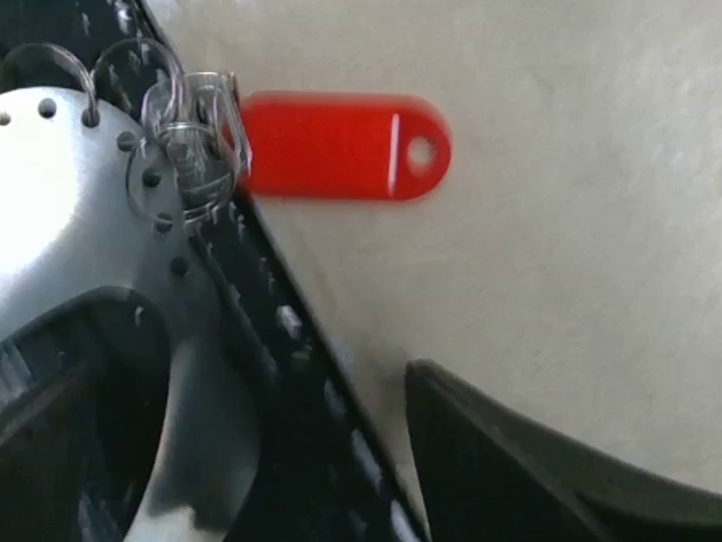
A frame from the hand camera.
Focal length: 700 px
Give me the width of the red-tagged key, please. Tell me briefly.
Approximately 23 mm.
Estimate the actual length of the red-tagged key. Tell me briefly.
About 44 mm.
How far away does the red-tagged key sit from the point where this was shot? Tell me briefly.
Roughly 150 mm from the viewpoint.
